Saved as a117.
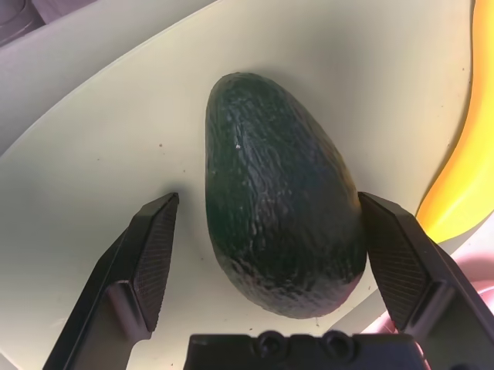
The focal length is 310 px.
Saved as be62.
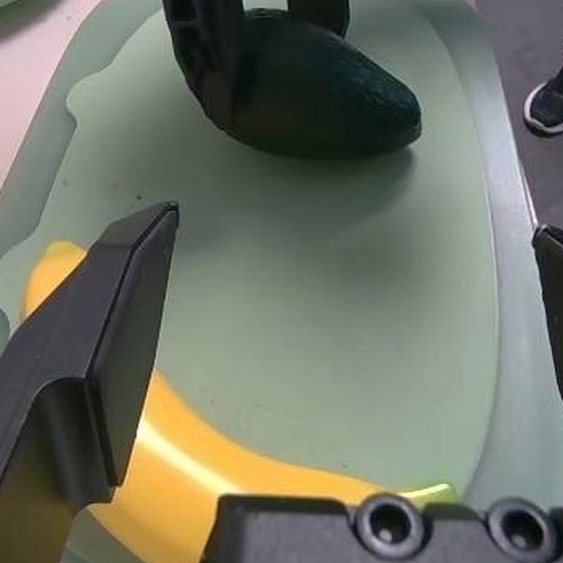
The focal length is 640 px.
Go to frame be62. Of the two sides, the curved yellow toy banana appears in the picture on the left.
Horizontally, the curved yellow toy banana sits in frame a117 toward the right.
